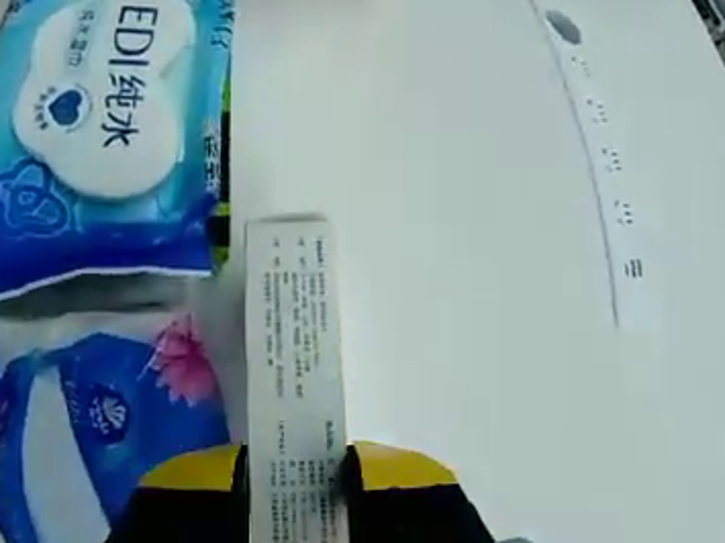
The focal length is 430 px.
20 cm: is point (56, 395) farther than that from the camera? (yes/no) No
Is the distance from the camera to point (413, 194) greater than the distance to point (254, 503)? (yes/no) Yes
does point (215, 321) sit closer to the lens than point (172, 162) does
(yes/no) No
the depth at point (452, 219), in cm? 22.8
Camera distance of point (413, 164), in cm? 22.4
